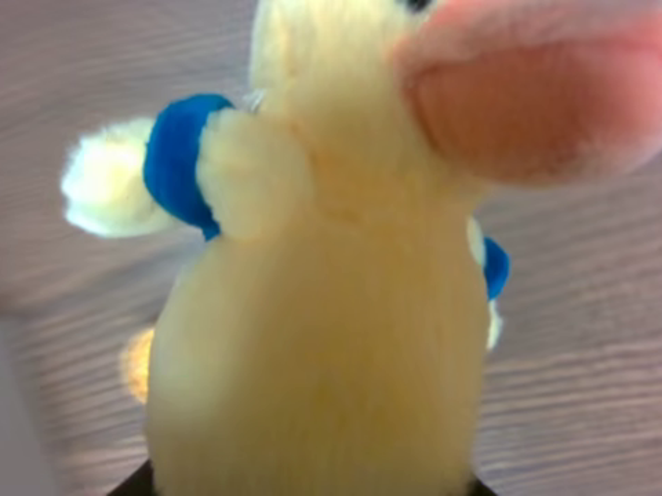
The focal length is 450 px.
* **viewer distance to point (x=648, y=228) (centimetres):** 26.9
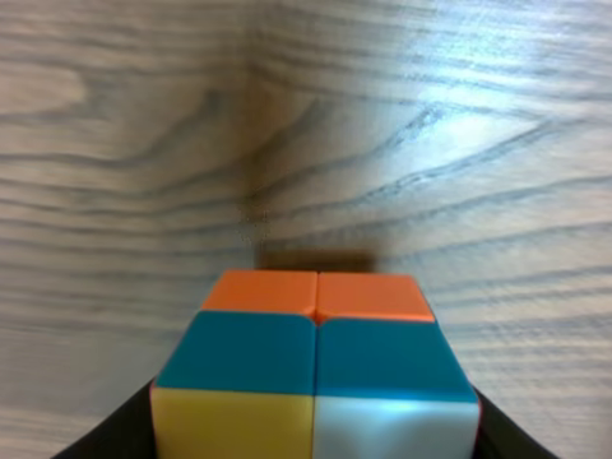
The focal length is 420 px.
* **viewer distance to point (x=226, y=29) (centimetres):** 11.5
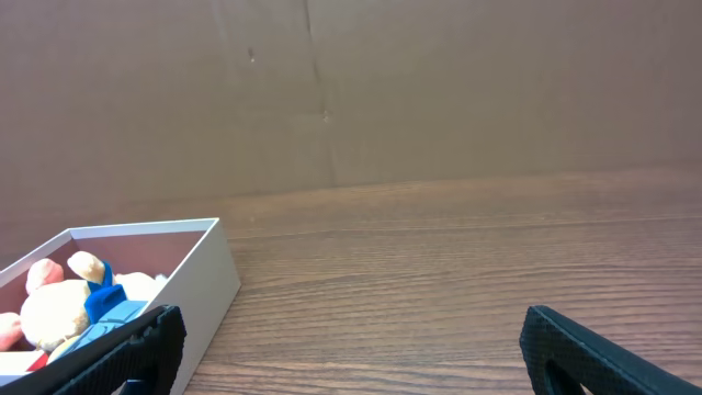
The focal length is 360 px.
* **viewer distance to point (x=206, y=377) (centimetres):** 30.9
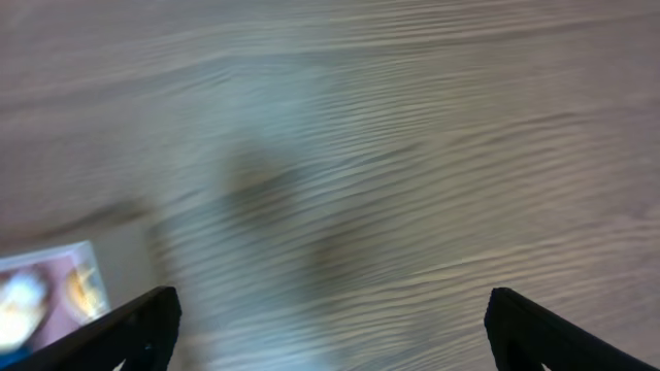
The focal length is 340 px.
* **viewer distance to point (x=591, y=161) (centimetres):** 34.0
